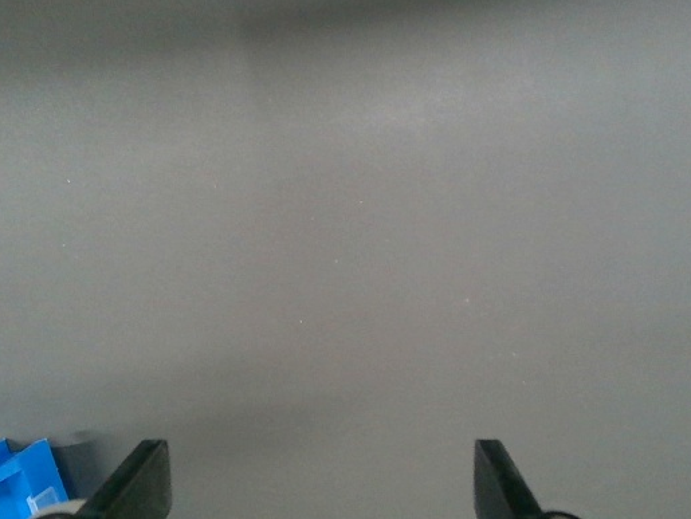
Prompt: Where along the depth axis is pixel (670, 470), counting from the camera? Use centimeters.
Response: I'd estimate 62.0 cm.

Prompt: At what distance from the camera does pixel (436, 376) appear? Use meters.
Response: I'd estimate 0.596 m.

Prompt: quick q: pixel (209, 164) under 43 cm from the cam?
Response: no

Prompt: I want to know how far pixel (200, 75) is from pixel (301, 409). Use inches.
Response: Around 15.1 in, point to point.

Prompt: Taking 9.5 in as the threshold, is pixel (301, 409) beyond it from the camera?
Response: yes

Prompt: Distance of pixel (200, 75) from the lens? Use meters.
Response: 0.549 m, roughly.

